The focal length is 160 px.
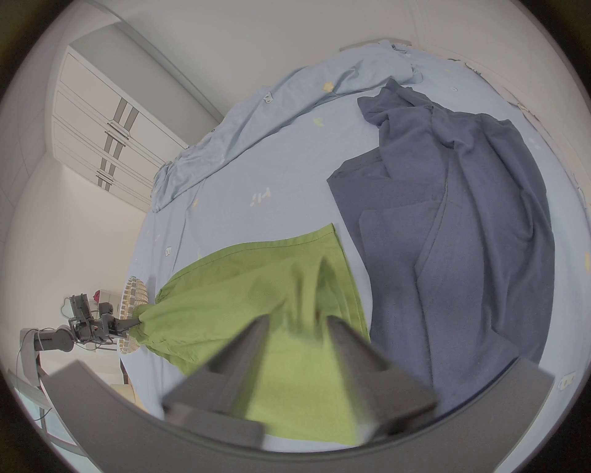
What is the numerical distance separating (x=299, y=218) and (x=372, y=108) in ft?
0.86

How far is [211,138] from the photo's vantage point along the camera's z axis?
56.7cm

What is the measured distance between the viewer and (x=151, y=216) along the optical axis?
0.81 metres

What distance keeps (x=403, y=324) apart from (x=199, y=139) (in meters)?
1.52

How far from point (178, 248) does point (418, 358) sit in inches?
22.00

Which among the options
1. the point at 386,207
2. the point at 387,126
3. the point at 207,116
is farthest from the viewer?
the point at 207,116

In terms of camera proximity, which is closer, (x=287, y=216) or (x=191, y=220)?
(x=287, y=216)

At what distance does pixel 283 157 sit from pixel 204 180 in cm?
35.7

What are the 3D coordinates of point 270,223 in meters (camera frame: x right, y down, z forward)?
(-0.040, -0.022, 0.268)

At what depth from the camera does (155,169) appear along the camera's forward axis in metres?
1.10

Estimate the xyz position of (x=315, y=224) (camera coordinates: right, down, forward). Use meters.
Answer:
(0.029, -0.018, 0.226)

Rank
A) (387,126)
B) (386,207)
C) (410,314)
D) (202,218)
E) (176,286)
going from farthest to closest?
1. (202,218)
2. (176,286)
3. (387,126)
4. (386,207)
5. (410,314)

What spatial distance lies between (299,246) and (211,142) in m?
0.58

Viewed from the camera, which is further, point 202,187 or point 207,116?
point 207,116

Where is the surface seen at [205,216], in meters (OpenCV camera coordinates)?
(-0.242, -0.056, 0.397)

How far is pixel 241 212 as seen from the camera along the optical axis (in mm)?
322

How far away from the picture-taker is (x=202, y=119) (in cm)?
105.7

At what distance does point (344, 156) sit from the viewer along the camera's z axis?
0.823 ft

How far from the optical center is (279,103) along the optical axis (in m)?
0.38

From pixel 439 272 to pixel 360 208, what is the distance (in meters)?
0.12

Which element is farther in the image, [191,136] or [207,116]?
[207,116]

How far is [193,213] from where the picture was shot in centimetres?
44.5

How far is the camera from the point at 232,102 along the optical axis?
43.01 inches
